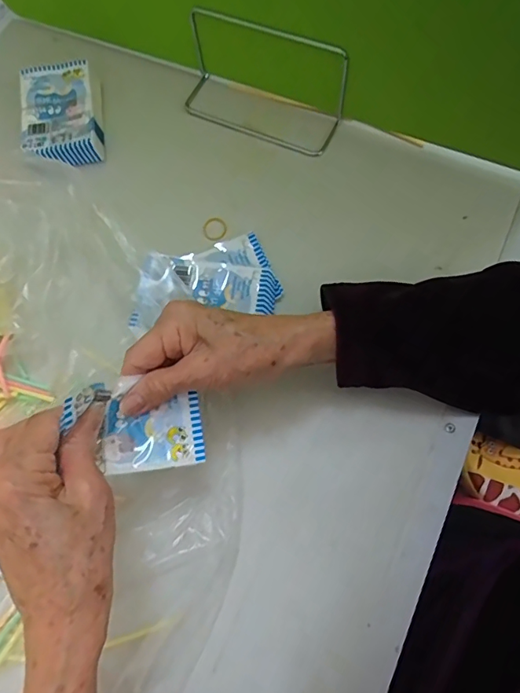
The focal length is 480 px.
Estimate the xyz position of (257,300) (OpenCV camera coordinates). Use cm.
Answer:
(-0.2, -3.7, 38.7)

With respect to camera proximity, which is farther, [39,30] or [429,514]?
[39,30]

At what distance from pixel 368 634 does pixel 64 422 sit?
23.8 centimetres

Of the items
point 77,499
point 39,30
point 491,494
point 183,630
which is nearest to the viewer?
point 77,499

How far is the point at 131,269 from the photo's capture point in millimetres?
365

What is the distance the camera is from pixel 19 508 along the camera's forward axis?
226 mm

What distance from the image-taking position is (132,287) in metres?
0.366

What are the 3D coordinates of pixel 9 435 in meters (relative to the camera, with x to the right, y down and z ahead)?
(-0.144, 0.051, 0.277)

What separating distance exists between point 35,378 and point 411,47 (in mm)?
346

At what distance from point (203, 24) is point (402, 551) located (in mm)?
485

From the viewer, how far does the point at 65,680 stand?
21.6cm

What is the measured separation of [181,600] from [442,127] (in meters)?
0.403

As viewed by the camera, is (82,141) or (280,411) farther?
(82,141)

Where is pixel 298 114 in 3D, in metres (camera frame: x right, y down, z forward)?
(0.037, -0.219, 0.456)

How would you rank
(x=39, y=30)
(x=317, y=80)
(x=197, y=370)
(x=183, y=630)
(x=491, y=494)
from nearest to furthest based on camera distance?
(x=197, y=370) < (x=183, y=630) < (x=317, y=80) < (x=39, y=30) < (x=491, y=494)

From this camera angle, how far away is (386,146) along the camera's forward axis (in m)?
0.440

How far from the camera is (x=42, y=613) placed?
0.222 m

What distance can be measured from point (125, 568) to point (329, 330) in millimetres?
211

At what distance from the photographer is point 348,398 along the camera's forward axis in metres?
0.357

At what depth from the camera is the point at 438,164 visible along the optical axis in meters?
0.434

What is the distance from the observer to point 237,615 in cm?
33.3

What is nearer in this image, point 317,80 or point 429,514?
point 429,514

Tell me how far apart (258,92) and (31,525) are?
16.42 inches
